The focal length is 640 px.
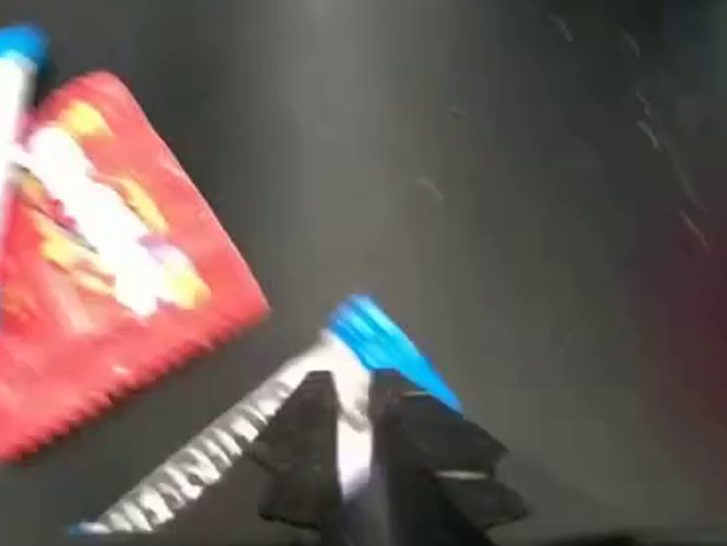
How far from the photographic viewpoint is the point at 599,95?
0.198 meters

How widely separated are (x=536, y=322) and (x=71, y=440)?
0.119 m

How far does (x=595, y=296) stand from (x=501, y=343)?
0.096ft

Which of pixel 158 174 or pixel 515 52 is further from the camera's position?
pixel 515 52

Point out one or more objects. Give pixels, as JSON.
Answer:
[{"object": "blue-and-white bar", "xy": [249, 430]}]

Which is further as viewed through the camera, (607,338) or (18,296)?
(607,338)

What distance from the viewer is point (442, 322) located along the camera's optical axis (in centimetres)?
16.7

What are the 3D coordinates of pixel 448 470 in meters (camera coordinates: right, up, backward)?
(0.009, -0.022, -0.072)

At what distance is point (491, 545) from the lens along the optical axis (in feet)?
0.198

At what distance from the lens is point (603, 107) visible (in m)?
0.196

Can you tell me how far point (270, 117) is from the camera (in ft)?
0.597

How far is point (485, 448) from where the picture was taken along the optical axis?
77 mm

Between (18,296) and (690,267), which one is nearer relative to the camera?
(18,296)

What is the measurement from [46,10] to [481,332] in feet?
0.518

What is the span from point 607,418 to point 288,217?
9.4 cm

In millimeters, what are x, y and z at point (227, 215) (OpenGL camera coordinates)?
(-37, 15, -170)

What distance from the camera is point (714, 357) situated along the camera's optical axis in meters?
0.173

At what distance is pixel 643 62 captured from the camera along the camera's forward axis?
204mm
